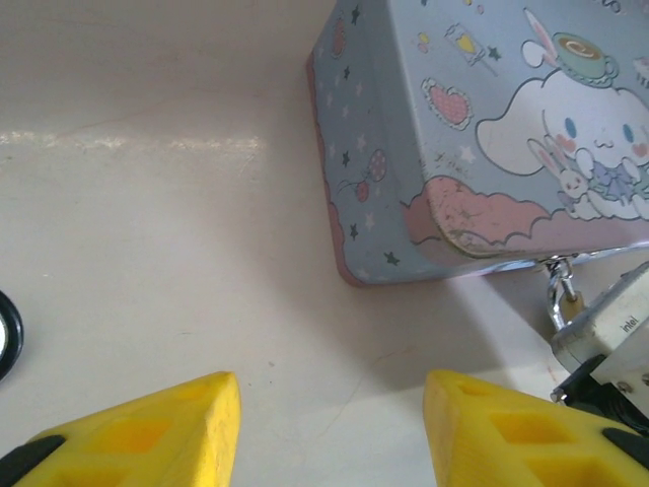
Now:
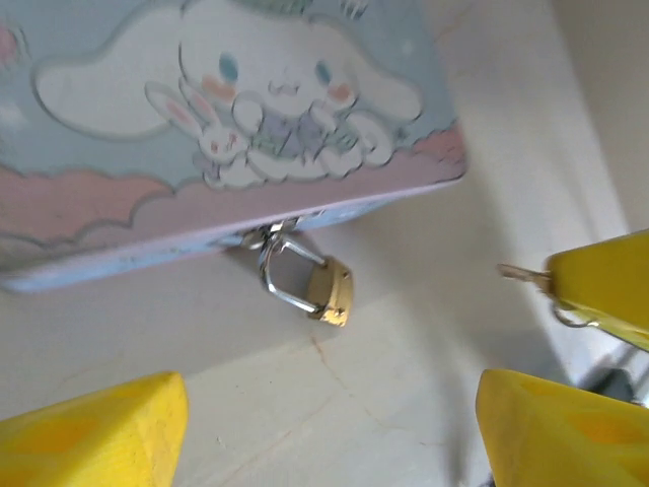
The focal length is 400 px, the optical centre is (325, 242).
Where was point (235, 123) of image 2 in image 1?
[578, 170]
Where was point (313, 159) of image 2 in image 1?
[629, 204]
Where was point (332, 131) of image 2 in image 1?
[637, 182]
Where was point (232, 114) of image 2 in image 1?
[575, 163]
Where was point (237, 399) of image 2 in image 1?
hidden
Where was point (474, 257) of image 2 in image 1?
out of view
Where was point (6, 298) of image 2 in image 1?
[345, 289]
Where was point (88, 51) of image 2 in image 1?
[498, 112]
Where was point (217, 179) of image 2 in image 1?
[573, 211]
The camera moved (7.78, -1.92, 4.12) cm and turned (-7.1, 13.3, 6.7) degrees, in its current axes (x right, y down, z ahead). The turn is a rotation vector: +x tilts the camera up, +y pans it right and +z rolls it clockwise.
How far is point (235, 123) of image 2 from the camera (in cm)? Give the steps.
Match in image 1: (578, 170)
Lens distortion: small
With the camera's turn undone = (578, 170) rotated by (7.1, -13.3, -6.7) degrees = (457, 106)
Shift in x = 457 - 235 = 222 px
Pixels from centre = 457 - 325 = 132 px
Depth = (focal length * move right - pixels from centre * move ahead) / shift = (400 * 7.78 - 132 * 4.12) / 222 = (3112 - 543.84) / 222 = 2568.16 / 222 = 11.6 cm
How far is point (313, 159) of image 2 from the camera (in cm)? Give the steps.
Match in image 1: (629, 204)
Lens distortion: small
With the camera's turn undone = (629, 204) rotated by (7.1, -13.3, -6.7) degrees = (499, 135)
Shift in x = 499 - 313 = 186 px
Pixels from centre = 499 - 325 = 174 px
Depth = (focal length * move right - pixels from centre * move ahead) / shift = (400 * 7.78 - 174 * 4.12) / 186 = (3112 - 716.88) / 186 = 2395.12 / 186 = 12.9 cm
